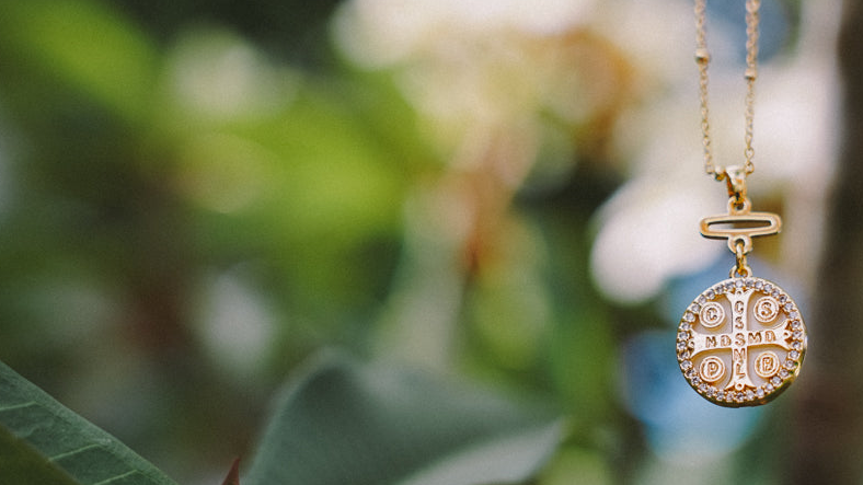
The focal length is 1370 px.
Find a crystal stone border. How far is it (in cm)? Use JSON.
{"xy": [764, 384], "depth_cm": 15.4}
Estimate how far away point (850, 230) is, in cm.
14.7
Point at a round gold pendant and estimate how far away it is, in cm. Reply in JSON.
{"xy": [740, 342], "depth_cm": 15.6}
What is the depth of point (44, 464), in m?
0.087
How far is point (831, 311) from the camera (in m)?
0.152
